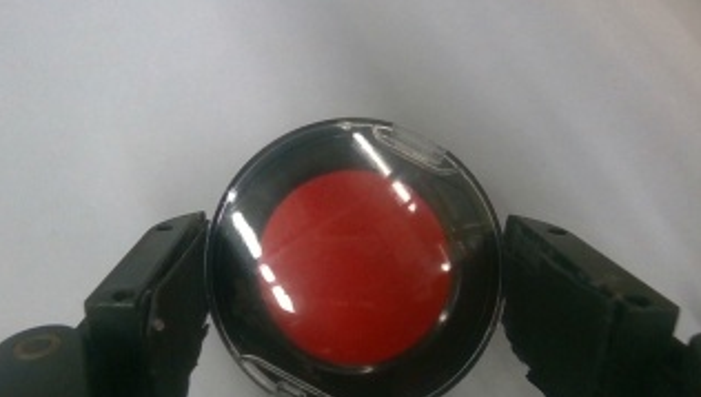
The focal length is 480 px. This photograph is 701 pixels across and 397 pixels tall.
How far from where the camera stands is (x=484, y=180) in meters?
0.15

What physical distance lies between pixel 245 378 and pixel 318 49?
10.3 centimetres

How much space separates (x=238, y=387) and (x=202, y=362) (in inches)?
0.47

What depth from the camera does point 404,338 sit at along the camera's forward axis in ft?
0.27

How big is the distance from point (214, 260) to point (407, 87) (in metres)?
0.10

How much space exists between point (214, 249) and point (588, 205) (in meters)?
0.12

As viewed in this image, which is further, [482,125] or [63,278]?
[482,125]

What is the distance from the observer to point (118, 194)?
137 mm

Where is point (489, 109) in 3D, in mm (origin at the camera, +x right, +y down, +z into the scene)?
(43, -28, 159)

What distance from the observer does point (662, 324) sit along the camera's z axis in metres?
0.07

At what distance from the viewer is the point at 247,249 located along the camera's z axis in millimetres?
83

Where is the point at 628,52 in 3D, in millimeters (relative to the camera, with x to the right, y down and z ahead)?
(91, -48, 170)

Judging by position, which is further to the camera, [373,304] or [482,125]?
[482,125]

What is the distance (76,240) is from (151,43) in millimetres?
66

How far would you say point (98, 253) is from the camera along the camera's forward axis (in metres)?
0.13

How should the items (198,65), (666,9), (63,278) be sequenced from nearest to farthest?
1. (63,278)
2. (198,65)
3. (666,9)

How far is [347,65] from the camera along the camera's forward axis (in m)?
0.16

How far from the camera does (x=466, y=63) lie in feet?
0.53

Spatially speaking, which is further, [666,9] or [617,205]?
[666,9]

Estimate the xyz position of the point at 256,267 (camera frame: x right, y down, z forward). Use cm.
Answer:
(-1.6, 1.2, 8.3)

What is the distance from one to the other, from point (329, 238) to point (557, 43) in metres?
0.12

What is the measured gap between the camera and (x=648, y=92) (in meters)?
0.17

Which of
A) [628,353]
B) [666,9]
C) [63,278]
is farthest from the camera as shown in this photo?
[666,9]
